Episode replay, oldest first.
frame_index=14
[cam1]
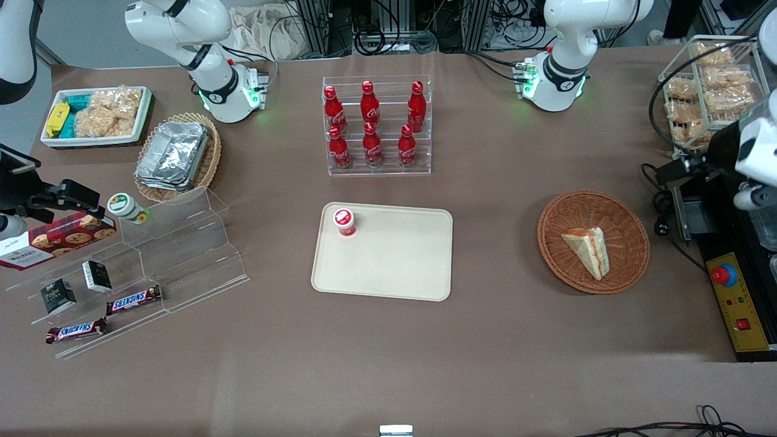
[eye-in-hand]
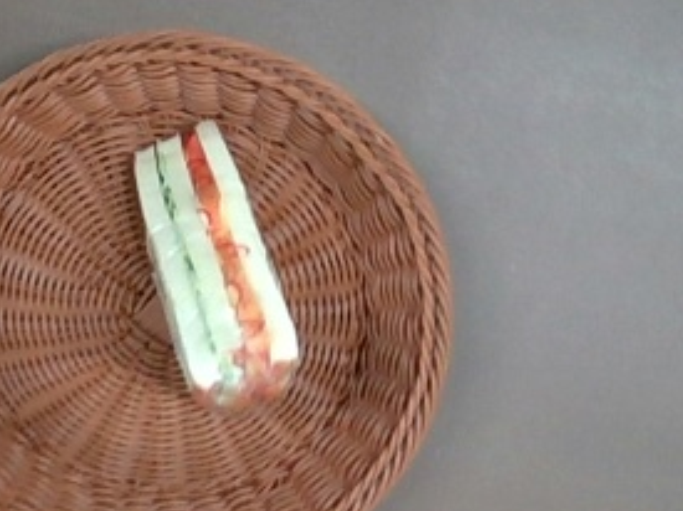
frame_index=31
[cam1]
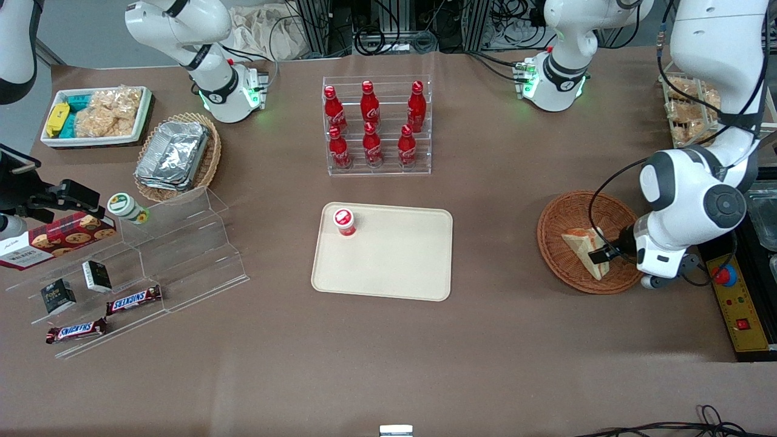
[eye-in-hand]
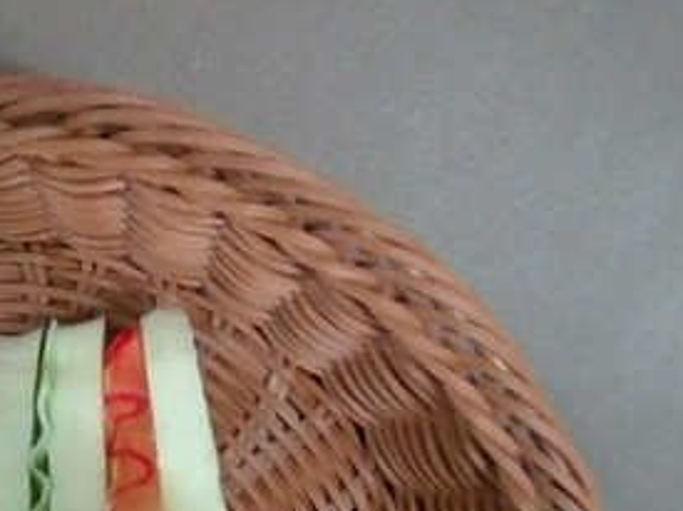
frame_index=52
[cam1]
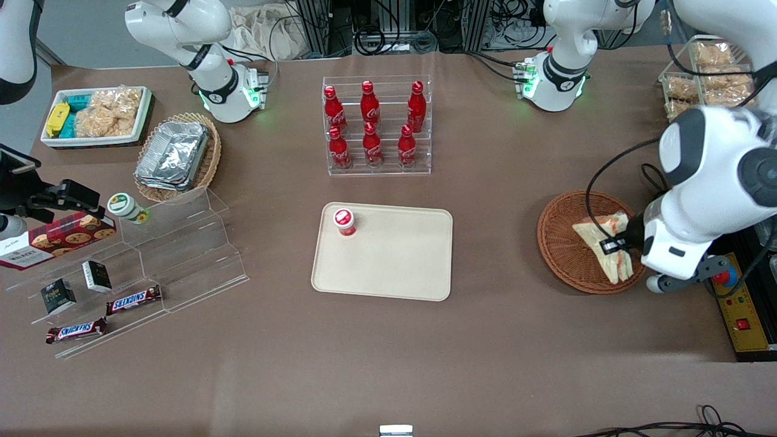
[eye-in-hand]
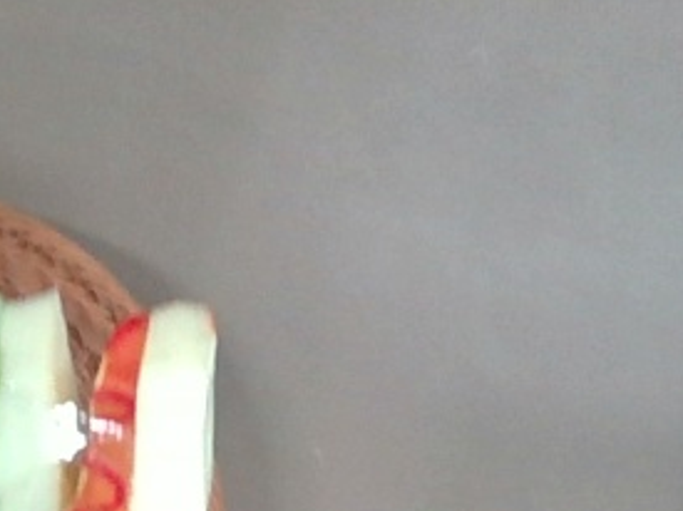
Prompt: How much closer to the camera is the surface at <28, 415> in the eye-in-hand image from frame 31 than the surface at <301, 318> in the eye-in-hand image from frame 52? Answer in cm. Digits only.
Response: 26.7

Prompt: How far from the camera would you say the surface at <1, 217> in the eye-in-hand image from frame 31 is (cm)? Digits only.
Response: 20.2

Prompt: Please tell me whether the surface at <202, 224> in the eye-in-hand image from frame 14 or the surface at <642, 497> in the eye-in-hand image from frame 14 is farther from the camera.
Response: surface at <642, 497> in the eye-in-hand image from frame 14

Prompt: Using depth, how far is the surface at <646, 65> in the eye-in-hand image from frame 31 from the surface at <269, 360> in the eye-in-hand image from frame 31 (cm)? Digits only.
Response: 11.7

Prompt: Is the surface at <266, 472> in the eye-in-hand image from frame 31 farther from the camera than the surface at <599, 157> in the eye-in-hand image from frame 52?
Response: No

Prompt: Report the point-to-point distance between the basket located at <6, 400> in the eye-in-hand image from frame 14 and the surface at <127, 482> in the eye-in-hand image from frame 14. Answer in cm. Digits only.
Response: 8.4

